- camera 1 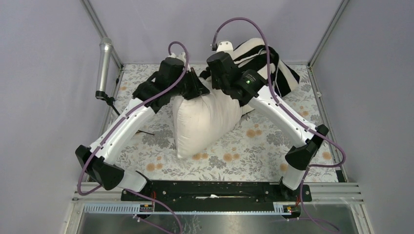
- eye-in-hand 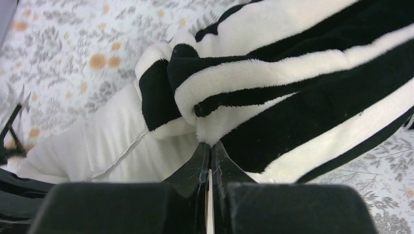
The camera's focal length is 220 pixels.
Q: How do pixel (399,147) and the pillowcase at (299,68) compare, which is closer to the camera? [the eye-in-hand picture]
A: The pillowcase at (299,68), it seems.
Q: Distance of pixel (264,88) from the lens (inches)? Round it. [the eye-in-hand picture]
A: It's 6 inches away.
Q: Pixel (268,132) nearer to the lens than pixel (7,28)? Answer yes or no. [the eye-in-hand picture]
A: Yes.
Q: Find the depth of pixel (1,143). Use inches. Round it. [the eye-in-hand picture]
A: Roughly 17 inches from the viewpoint.
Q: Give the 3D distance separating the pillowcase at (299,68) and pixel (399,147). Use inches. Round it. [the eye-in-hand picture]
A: Straight line: 18 inches.
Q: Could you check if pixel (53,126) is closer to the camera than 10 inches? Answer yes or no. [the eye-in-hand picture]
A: No.
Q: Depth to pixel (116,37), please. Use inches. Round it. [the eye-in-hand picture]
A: Roughly 21 inches from the viewpoint.
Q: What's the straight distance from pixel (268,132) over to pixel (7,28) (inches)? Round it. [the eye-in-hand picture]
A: Around 28 inches.
